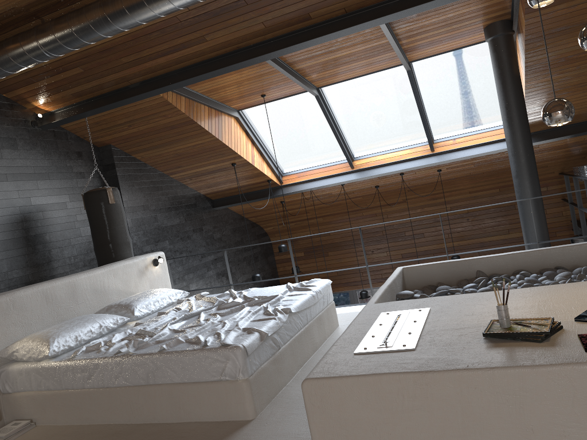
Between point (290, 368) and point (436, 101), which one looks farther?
point (436, 101)

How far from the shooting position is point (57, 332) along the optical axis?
3.63m

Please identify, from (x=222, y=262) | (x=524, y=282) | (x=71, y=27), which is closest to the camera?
(x=524, y=282)

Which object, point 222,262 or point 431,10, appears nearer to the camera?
point 431,10

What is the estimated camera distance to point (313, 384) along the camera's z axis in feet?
7.46

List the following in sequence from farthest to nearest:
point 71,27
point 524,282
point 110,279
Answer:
point 110,279, point 71,27, point 524,282

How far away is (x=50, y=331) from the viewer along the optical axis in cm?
365

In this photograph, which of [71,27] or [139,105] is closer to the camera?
[71,27]

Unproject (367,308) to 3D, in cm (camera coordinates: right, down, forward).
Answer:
(49, 59, 335)

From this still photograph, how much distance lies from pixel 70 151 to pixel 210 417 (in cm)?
485

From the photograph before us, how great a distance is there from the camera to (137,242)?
7246 mm

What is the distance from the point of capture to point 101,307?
15.1 feet

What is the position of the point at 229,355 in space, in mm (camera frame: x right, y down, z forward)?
(-367, 776, 2889)

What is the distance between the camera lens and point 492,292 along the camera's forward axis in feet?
10.3

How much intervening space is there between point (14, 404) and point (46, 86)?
3604 mm

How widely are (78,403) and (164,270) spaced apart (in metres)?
2.30

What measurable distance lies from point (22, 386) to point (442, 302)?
2.88 m

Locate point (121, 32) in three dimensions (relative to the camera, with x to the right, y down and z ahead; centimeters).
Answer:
(-150, -163, 444)

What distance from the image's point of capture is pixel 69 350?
3610mm

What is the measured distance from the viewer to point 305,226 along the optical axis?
11.0 metres

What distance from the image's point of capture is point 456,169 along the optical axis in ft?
28.2

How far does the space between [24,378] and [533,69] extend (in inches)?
232

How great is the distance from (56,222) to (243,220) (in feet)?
15.0
